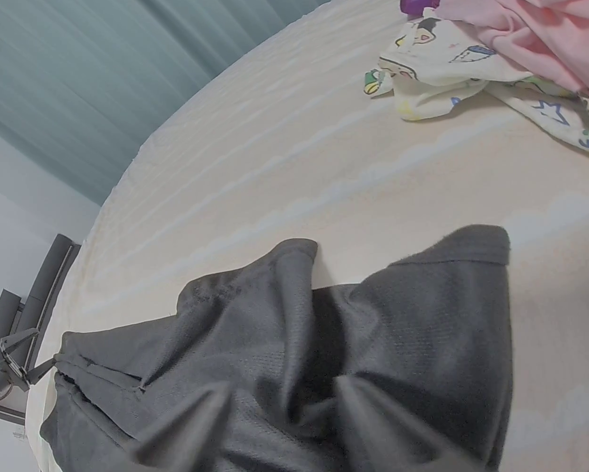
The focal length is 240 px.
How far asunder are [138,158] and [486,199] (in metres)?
1.243

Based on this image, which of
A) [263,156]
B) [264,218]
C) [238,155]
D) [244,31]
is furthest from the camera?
[244,31]

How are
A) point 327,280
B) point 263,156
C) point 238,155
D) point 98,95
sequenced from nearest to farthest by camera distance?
1. point 327,280
2. point 263,156
3. point 238,155
4. point 98,95

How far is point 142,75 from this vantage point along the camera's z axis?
1.189m

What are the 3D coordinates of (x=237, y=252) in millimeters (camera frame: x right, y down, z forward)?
(-45, 13, 192)

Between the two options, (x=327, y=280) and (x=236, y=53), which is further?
(x=236, y=53)

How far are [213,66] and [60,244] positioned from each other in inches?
74.56

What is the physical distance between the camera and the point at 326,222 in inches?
6.20

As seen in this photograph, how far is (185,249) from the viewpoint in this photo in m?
0.244

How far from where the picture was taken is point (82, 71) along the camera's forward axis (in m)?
1.064

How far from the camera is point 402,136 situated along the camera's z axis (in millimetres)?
162

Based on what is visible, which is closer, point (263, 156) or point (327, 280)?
point (327, 280)

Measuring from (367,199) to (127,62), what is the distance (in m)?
1.727

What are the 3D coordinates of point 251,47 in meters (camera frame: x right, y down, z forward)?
(-0.211, -1.008, 1.128)

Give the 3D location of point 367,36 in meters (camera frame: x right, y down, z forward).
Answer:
(0.110, -0.294, 0.304)

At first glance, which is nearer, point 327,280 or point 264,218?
point 327,280

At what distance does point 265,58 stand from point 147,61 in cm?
107.7

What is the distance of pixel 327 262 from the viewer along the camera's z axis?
0.462 ft

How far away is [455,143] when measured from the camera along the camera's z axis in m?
0.134

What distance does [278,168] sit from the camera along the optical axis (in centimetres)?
22.5

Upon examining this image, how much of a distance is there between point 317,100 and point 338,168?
132 millimetres

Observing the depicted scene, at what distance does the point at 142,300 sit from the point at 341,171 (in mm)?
249

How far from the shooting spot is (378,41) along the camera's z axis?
0.274m
